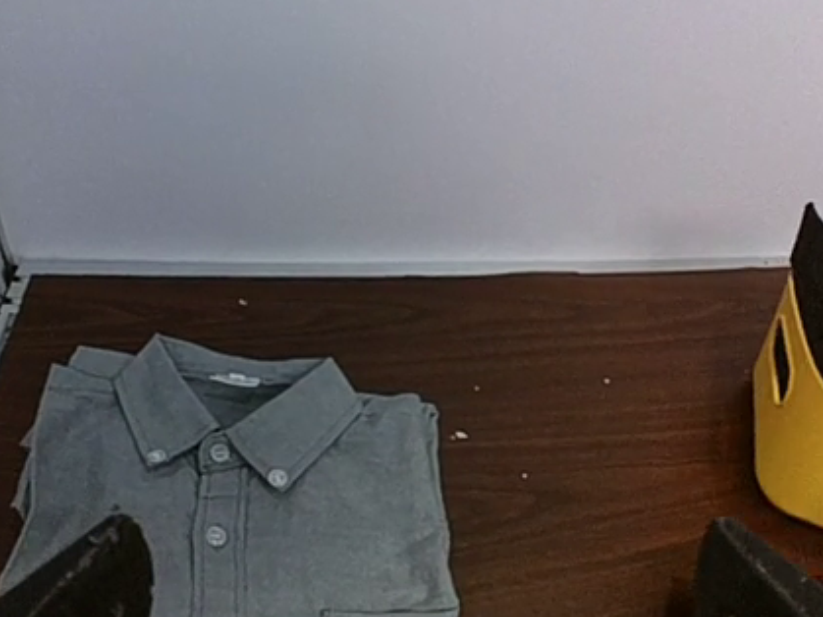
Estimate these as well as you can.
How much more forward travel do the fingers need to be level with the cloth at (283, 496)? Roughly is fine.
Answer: 0.20 m from the fingertips.
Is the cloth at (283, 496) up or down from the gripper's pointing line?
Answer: You'd move down.
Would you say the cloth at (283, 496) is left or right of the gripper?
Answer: Left, as far as I can tell.
